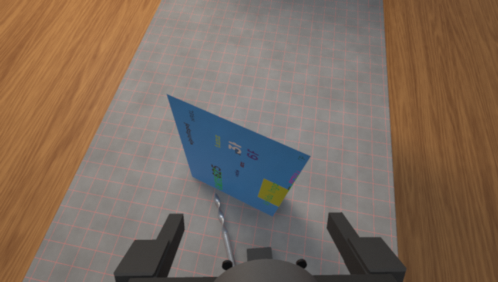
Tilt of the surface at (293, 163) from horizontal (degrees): 78
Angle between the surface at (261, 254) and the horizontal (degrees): 0
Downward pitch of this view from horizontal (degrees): 67
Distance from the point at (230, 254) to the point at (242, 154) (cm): 17
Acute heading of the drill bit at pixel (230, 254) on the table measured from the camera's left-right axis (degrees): 73
